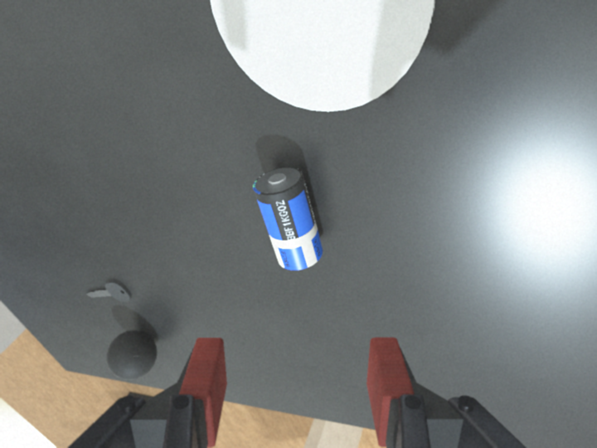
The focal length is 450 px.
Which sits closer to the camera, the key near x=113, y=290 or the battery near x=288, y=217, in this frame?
The battery.
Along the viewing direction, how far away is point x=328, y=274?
Approx. 276 mm.
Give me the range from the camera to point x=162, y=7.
Approx. 204 mm.
